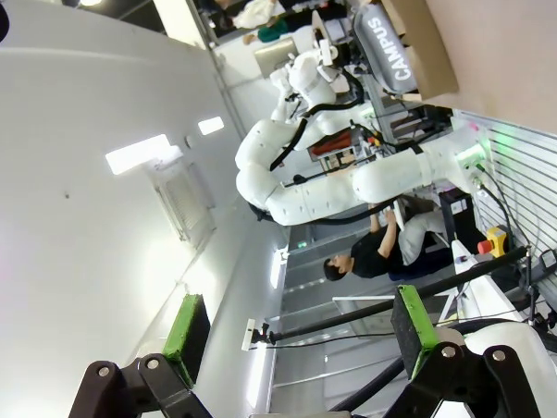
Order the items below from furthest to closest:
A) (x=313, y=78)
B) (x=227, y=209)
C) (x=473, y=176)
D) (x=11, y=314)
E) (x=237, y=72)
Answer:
(x=237, y=72) → (x=227, y=209) → (x=11, y=314) → (x=313, y=78) → (x=473, y=176)

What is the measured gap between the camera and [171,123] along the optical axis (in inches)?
130.52

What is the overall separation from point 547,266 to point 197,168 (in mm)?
3370

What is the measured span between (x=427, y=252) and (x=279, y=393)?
2.25m

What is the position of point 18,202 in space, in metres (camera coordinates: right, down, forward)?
(-1.343, -0.035, 1.376)

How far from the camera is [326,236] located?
5803 millimetres

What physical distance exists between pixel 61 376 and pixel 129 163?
1687 millimetres

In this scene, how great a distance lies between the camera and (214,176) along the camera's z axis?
3.93 m

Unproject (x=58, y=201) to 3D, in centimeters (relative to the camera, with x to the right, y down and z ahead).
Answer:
(-127.0, -4.9, 166.8)

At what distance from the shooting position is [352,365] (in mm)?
3531

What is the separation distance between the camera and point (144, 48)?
3237 mm

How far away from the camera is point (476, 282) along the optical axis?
929 mm

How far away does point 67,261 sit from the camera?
63.04 inches

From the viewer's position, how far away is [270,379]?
3.32 meters

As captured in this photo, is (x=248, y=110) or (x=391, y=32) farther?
(x=248, y=110)

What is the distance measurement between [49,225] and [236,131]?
4.00m

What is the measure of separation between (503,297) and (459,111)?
1.821 feet

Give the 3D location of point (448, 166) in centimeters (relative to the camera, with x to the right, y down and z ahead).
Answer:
(46.9, -11.7, 84.9)

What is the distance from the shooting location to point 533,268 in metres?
0.63

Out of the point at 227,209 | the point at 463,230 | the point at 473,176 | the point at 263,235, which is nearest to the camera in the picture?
the point at 473,176

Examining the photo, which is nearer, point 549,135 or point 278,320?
point 549,135

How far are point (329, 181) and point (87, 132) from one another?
1.90 m

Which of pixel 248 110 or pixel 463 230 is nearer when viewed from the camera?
pixel 463 230
